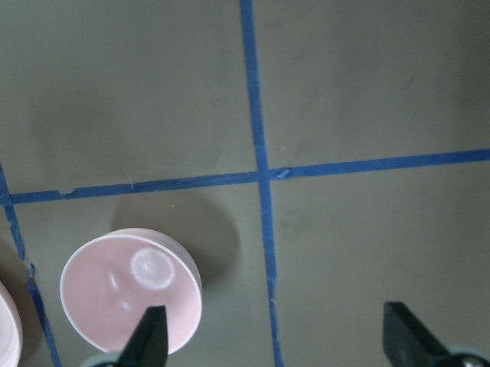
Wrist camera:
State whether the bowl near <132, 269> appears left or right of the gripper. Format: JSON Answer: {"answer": "left"}
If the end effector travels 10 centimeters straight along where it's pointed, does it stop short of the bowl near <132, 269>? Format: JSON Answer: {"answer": true}
